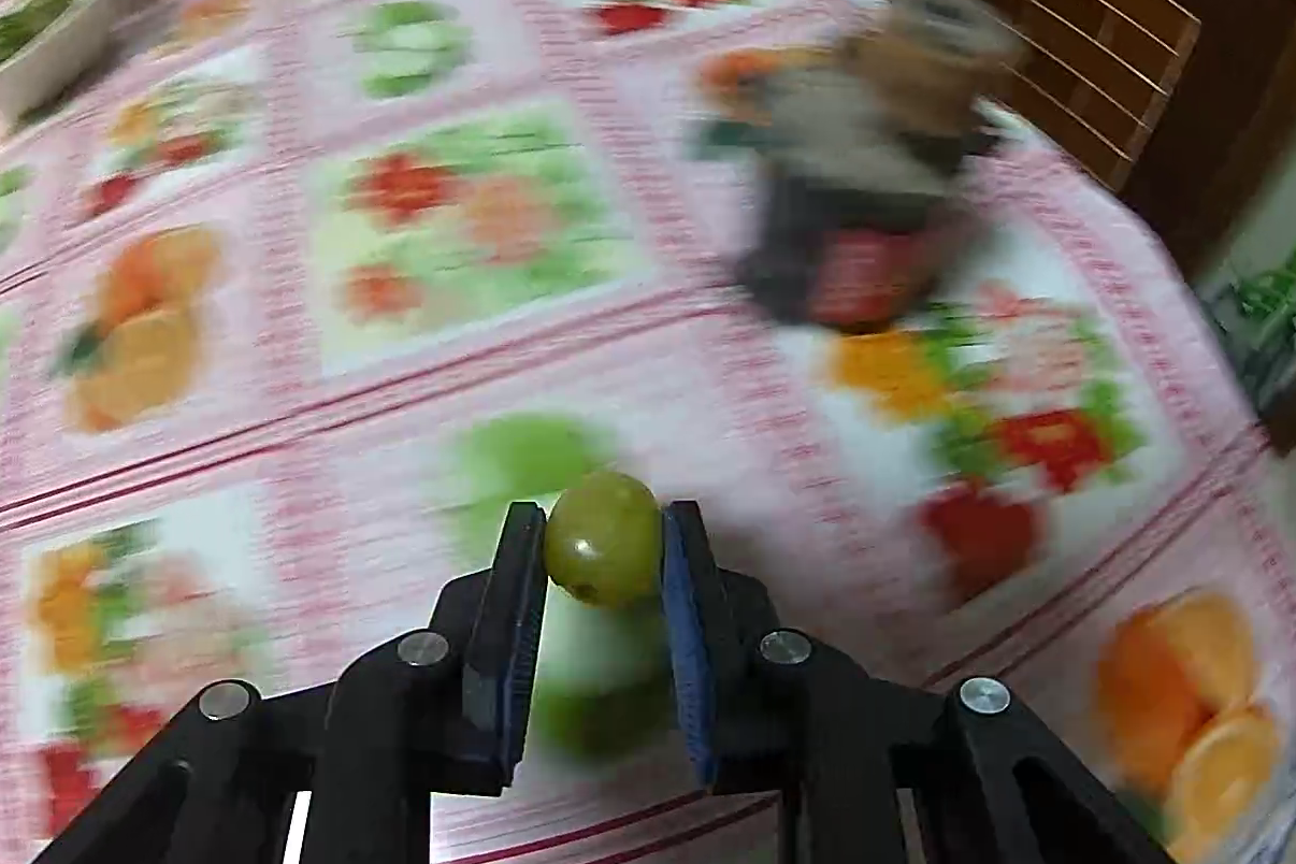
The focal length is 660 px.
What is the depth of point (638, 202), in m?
0.204
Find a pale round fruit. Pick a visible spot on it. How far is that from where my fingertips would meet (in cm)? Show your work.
Where the fingertips would meet: at (600, 524), depth ≈ 13.1 cm
Pale round fruit: at (607, 527), depth ≈ 11.3 cm
Forward = object depth - fingertip depth = 11.3 - 13.1 = -1.8 cm
Right of the fingertips ≈ 0.1 cm
Down from the fingertips ≈ -0.4 cm
Distance = sqrt(forward^2 + right^2 + down^2) = sqrt((-1.8)^2 + 0.1^2 + (-0.4)^2) = 1.8 cm
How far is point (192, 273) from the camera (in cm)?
20.1
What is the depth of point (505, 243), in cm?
19.8
